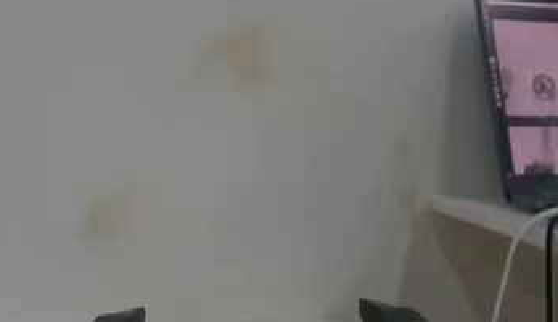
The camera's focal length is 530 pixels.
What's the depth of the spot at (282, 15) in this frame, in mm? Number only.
619
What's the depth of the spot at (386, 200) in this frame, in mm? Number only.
679
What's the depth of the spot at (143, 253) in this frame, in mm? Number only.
592
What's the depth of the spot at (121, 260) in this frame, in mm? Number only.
584
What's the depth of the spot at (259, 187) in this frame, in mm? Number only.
627
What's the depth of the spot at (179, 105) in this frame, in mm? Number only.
591
